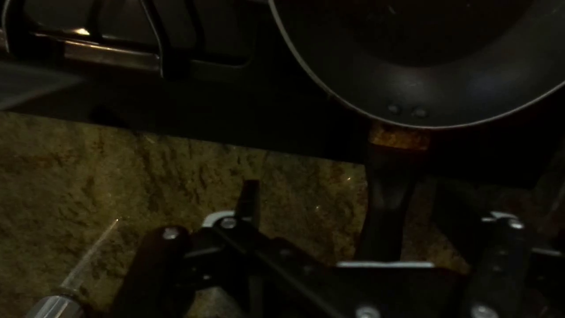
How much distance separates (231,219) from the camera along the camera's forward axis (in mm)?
117

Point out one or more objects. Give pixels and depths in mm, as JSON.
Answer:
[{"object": "pan", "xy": [419, 84], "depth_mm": 211}]

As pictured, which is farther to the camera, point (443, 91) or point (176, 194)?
point (176, 194)

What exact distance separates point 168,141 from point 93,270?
19.2 cm

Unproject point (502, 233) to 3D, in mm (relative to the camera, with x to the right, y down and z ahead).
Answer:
(74, 25, 110)

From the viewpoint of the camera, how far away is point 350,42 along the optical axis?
0.210 m

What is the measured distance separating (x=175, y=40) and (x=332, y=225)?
0.230m

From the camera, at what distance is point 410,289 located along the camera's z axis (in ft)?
0.286

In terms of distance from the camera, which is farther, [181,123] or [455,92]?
[181,123]

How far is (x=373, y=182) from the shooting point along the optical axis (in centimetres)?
20.9

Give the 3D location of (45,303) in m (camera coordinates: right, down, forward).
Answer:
(-0.279, 0.167, 0.378)

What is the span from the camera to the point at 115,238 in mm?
351

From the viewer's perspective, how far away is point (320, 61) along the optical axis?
0.601ft

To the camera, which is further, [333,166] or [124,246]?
[124,246]

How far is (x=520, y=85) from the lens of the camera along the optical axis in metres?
0.189

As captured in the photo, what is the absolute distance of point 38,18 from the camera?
0.781ft

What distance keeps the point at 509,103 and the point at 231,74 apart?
18.3 cm

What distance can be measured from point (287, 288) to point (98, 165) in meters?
0.297
